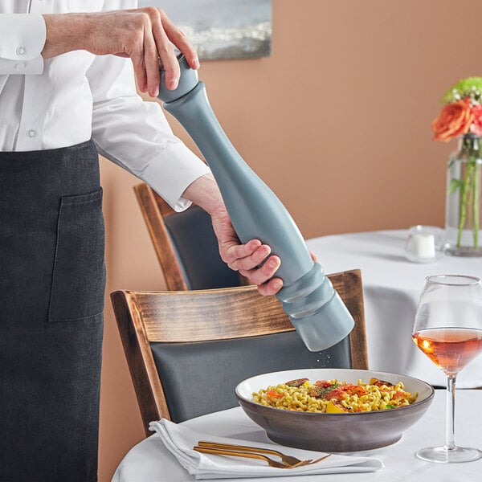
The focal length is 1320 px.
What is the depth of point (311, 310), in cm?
163.2
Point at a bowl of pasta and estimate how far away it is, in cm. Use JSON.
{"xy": [334, 407], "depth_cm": 165.3}
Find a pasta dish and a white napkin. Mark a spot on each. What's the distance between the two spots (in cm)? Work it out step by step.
Pasta dish: at (335, 396), depth ≈ 170.5 cm
White napkin: at (244, 465), depth ≈ 157.7 cm
Difference across the image ≈ 13.5 cm
Depth difference = 170.5 - 157.7 = 12.8 cm
Straight-line distance = sqrt(difference across the image^2 + depth difference^2) = sqrt(13.5^2 + 12.8^2) = 18.6 cm
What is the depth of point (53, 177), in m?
2.042
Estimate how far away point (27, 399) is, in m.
2.083
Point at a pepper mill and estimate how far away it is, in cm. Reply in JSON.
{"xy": [259, 218], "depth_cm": 164.2}
